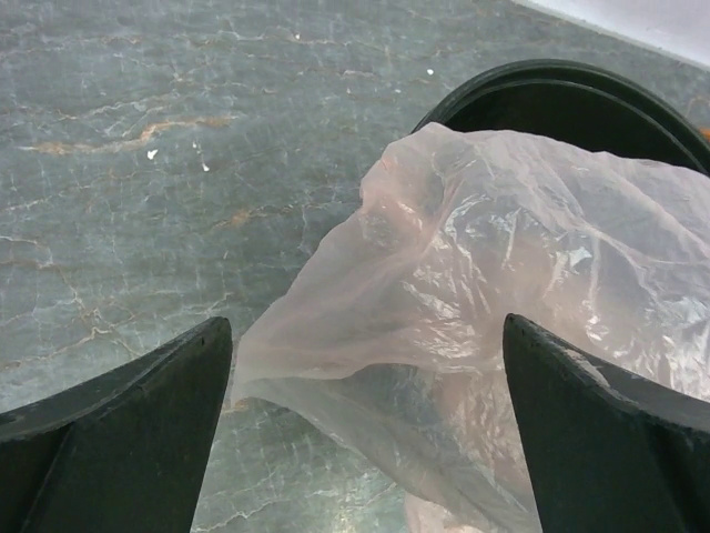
Is the point at (188, 90) set back farther from the camera than the point at (592, 41)? Reply YES or NO.
NO

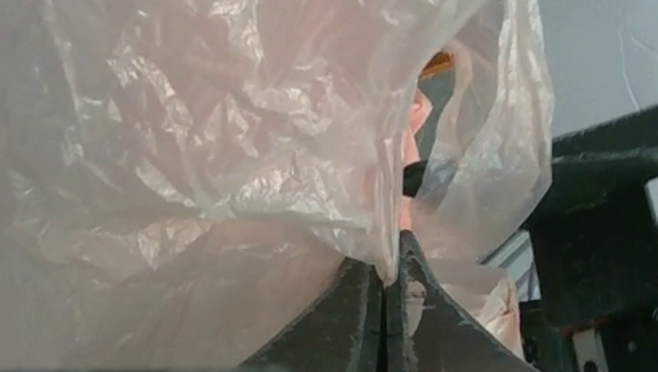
Is the point at (599, 265) set back farther from the camera than the point at (331, 345)? Reply YES or NO.
YES

